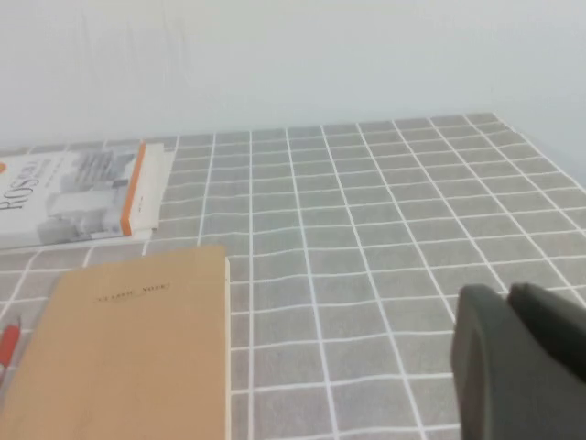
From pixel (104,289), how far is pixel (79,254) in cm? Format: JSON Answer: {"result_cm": 8.1}
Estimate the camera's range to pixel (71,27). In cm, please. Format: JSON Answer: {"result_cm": 66.1}
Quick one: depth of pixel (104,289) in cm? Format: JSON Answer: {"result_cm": 42.5}
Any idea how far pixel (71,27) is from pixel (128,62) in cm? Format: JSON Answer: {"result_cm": 7.3}
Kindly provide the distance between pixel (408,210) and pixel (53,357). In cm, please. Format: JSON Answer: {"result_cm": 32.5}
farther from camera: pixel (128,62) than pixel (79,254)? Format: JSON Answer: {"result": true}
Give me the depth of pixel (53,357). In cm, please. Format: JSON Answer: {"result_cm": 36.5}
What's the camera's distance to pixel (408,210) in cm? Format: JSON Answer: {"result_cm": 52.0}
